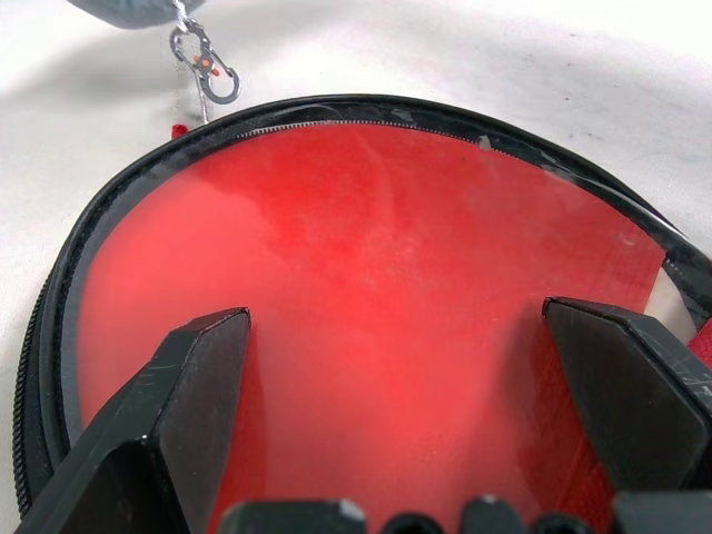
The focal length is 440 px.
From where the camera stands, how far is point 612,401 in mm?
79

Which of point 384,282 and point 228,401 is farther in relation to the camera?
point 384,282

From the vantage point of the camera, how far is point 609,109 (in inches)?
7.86

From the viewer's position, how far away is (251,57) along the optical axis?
215 mm

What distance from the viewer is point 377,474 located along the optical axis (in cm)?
8.8

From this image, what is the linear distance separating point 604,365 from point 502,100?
0.156 metres

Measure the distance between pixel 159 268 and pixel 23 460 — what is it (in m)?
0.049

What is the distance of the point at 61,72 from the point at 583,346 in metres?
0.242

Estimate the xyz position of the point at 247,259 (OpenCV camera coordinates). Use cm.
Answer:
(-3.0, -0.3, 11.9)

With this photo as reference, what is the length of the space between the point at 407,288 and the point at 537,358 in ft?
0.118

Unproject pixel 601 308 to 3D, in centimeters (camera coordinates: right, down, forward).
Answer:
(4.9, 0.8, 8.7)

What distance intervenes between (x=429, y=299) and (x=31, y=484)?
9.0cm

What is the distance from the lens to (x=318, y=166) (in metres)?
0.143

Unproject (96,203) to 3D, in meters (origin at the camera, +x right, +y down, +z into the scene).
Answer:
(-0.072, -0.019, 0.118)

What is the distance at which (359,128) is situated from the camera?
0.155m

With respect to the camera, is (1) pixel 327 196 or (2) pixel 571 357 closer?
(2) pixel 571 357

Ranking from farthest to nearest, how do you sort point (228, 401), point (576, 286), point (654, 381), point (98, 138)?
point (98, 138) > point (576, 286) > point (228, 401) > point (654, 381)

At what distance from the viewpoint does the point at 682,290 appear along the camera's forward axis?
117 millimetres

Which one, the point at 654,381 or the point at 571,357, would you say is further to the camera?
the point at 571,357

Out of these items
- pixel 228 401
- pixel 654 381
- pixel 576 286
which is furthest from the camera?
pixel 576 286

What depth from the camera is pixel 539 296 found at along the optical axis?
11.5 centimetres

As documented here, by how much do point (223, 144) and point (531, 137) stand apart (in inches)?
4.18

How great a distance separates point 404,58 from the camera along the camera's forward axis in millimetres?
224
